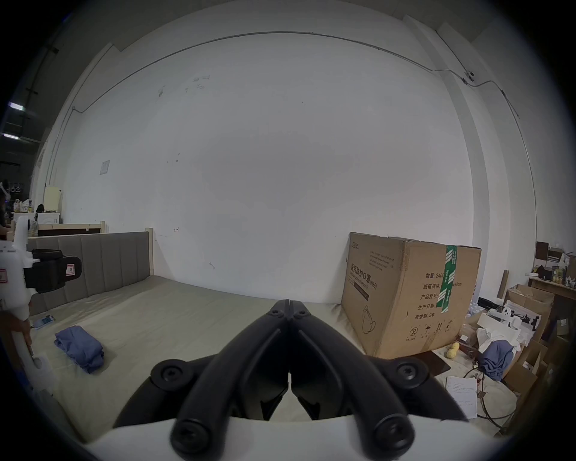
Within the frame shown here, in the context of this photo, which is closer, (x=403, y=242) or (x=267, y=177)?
(x=403, y=242)

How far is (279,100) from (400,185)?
1.114 metres

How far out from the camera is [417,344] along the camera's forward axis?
1.544 feet

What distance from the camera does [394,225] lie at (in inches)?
42.09

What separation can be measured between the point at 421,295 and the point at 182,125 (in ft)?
6.162

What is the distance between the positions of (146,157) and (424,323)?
2.181m

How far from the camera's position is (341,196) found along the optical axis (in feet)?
3.539

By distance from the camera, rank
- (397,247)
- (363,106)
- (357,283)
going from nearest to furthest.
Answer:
(397,247)
(357,283)
(363,106)

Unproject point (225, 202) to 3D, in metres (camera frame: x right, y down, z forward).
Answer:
(-0.422, -0.191, 1.102)

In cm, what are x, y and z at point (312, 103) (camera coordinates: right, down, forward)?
(18.6, -97.2, 106.4)

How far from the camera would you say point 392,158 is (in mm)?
1049

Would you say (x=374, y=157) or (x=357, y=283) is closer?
(x=357, y=283)

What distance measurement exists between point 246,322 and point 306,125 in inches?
50.96

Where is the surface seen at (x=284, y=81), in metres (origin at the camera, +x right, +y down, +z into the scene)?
(-0.025, -1.239, 1.066)

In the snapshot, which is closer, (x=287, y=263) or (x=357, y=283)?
(x=357, y=283)

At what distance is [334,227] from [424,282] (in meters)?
0.681

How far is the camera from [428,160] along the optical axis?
103.0cm

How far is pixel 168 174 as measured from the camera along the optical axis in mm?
1103

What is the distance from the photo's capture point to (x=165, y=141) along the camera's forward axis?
109.3 centimetres

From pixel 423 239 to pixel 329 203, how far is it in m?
0.822

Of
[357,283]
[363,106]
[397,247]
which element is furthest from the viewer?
[363,106]

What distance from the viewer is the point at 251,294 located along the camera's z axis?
110.9cm

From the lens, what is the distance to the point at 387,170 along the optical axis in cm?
105.5
